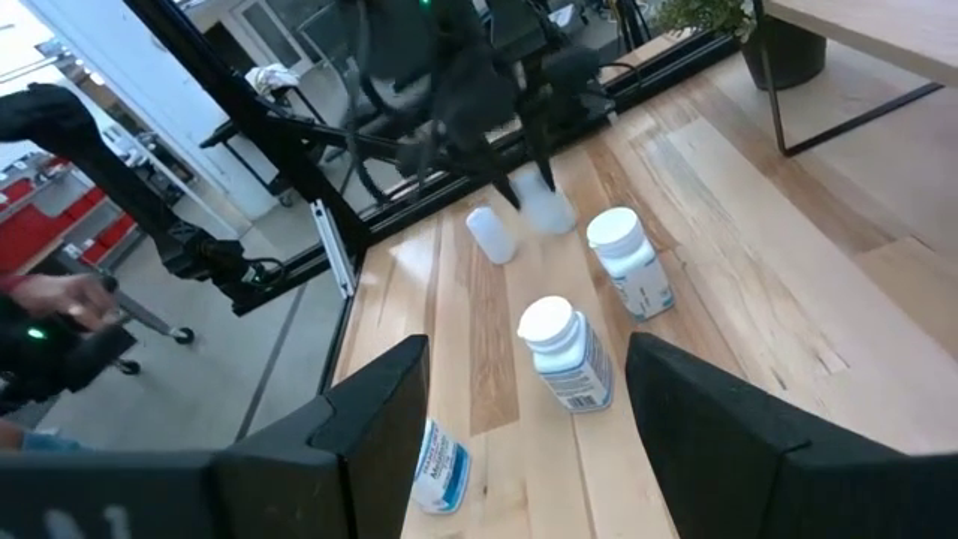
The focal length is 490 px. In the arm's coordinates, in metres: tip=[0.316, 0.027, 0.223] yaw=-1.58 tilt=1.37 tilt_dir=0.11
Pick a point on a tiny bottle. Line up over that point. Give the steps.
Tiny bottle: at (620, 244)
Where the gripper would land: below the picture
Gap right in the picture: about 0.023 m
Gap up in the picture: about 0.227 m
Picture right, in the arm's axes = (cos(yaw), sin(yaw)) = (cos(-1.58), sin(-1.58)) = (-0.009, -1.000)
Picture up, in the arm's axes = (-sin(yaw), cos(yaw)) = (1.000, -0.009)
Move = gap right * picture right + gap up * picture up = 0.023 * (-0.009, -1.000) + 0.227 * (1.000, -0.009) = (0.227, -0.025) m
New position = tip + move = (0.316, 0.027) + (0.227, -0.025) = (0.543, 0.002) m
Distance to move = sqrt(0.227^2 + (-0.025)^2) = 0.228 m
Lined up already (within 0.02 m)? 0.228 >= 0.02, so no
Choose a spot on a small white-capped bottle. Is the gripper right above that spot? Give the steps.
Small white-capped bottle: at (571, 358)
Where the gripper would land: below the picture
Gap right in the picture: about -0.037 m
Gap up in the picture: about 0.161 m
Picture right, in the arm's axes = (cos(yaw), sin(yaw)) = (cos(-1.58), sin(-1.58)) = (-0.009, -1.000)
Picture up, in the arm's axes = (-sin(yaw), cos(yaw)) = (1.000, -0.009)
Move = gap right * picture right + gap up * picture up = -0.037 * (-0.009, -1.000) + 0.161 * (1.000, -0.009) = (0.161, 0.036) m
New position = tip + move = (0.316, 0.027) + (0.161, 0.036) = (0.477, 0.063) m
Distance to move = sqrt(0.161^2 + 0.036^2) = 0.165 m
Lined up (within 0.02 m)? 0.165 >= 0.02, so no
